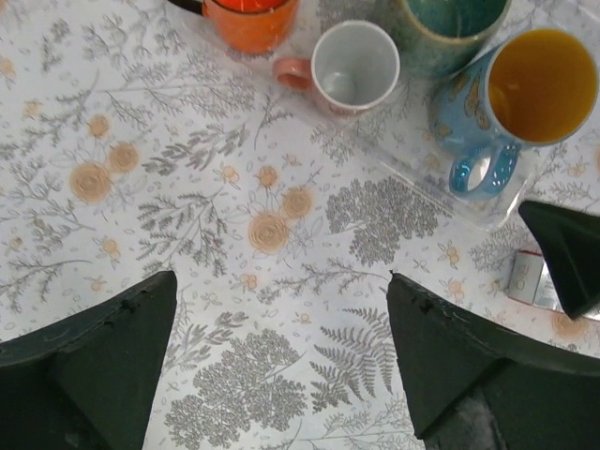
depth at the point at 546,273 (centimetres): 37.9
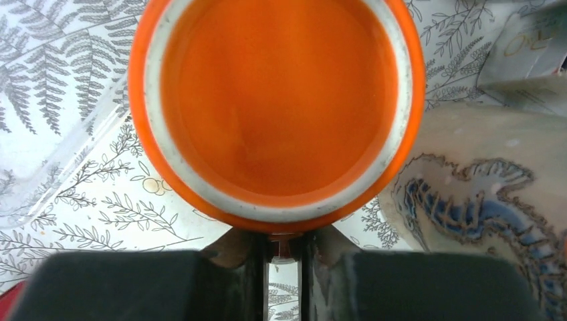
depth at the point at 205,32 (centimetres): 8.5
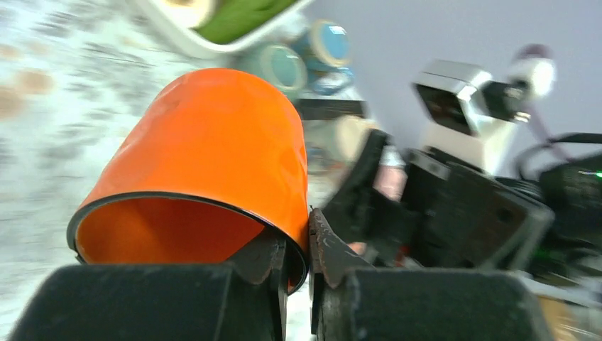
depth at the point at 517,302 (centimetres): 3.2
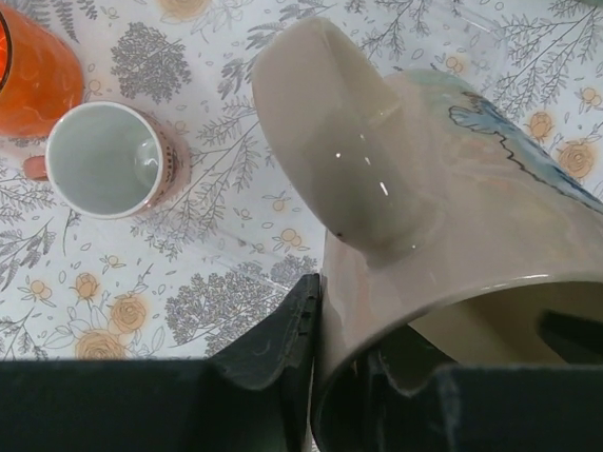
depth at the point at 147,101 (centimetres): 35.9
